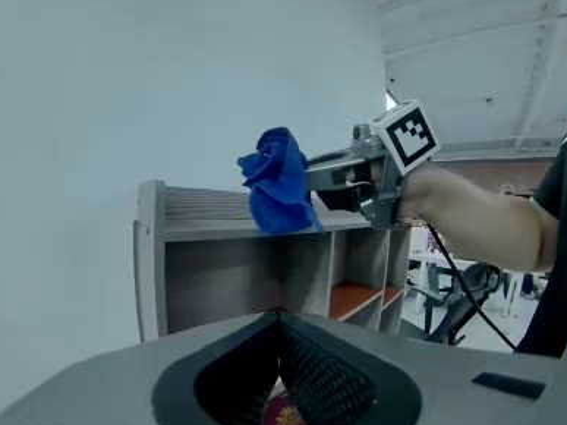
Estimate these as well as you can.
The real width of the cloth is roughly 7.1 cm.
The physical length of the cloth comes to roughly 13.4 cm.
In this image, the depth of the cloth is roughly 25.1 cm.
